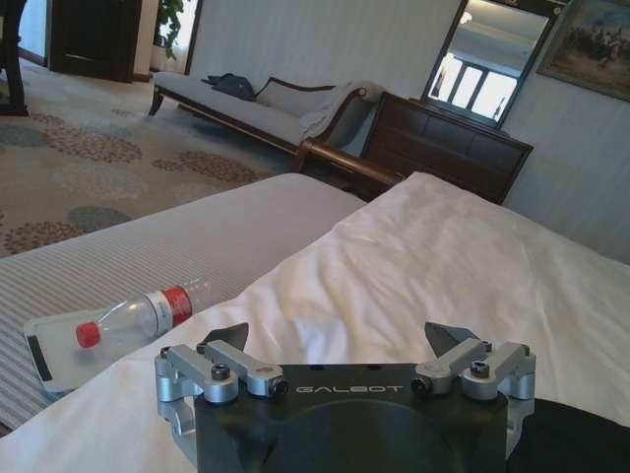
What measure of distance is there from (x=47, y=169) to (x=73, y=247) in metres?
1.459

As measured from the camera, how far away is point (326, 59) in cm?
333.2

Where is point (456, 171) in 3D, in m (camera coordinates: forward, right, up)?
(2.817, 1.016, 0.498)

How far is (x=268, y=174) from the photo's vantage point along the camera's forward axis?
2.941m

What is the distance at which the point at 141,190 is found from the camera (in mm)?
2005

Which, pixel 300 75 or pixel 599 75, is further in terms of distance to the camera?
pixel 300 75

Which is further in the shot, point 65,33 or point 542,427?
point 65,33

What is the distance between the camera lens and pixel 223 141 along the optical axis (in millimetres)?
3296

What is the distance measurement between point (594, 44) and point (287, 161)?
2397 mm

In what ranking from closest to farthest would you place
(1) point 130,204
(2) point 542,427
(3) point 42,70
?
1. (2) point 542,427
2. (1) point 130,204
3. (3) point 42,70

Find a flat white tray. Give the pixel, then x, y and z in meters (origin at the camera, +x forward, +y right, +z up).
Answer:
(48, 358), at (0.481, -0.335, -0.147)

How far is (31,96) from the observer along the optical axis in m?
2.670

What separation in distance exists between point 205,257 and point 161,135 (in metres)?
2.416

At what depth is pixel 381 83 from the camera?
3228mm

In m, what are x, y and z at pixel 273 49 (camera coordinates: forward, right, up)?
(3.462, -0.388, 1.706)

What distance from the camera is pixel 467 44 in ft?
9.619

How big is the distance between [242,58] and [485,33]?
2071mm

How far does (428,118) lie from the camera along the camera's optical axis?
280.1 centimetres
